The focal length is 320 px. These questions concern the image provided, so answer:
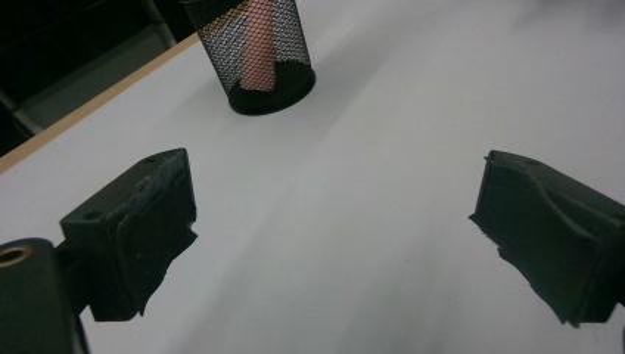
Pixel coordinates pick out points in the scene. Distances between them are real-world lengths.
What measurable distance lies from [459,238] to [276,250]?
9.2 cm

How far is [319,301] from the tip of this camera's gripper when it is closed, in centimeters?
6.5

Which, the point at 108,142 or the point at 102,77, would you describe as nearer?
the point at 108,142

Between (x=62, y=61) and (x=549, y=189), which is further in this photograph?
(x=62, y=61)

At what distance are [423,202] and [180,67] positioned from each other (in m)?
0.348

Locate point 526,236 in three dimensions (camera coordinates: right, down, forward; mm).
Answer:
(51, 14, 76)

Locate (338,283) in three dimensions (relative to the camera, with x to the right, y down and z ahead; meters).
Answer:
(0.012, 0.050, 0.150)

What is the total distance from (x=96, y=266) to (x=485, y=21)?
0.350 meters

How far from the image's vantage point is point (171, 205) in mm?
84

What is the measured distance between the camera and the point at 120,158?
10.84 inches

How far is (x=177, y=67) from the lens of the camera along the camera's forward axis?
39.5cm

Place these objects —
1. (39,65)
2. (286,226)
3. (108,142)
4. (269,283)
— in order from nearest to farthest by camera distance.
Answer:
(269,283) < (286,226) < (108,142) < (39,65)

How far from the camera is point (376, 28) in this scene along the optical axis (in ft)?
1.103

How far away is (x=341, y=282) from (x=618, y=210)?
0.109 meters

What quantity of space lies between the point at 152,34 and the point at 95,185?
1707 mm

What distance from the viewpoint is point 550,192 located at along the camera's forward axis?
6.9 centimetres

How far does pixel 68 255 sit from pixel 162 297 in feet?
0.387

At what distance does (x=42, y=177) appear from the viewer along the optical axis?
0.284 meters

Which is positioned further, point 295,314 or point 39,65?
point 39,65

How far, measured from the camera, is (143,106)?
33.9cm

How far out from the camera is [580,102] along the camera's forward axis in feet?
0.644

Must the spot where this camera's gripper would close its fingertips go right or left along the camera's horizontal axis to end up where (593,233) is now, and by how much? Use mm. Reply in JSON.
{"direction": "right", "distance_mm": 44}

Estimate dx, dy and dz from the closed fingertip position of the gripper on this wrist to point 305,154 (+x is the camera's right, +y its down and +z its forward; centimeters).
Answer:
(-1.4, -1.8, 11.0)

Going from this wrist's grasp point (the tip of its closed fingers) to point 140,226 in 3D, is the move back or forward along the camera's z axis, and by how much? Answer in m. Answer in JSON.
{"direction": "back", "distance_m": 0.040}

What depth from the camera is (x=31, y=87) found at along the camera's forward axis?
51.68 inches

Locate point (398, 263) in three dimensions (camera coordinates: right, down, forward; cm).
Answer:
(4.1, 4.0, 15.0)

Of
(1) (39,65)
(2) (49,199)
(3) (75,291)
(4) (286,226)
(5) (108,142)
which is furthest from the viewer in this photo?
(1) (39,65)
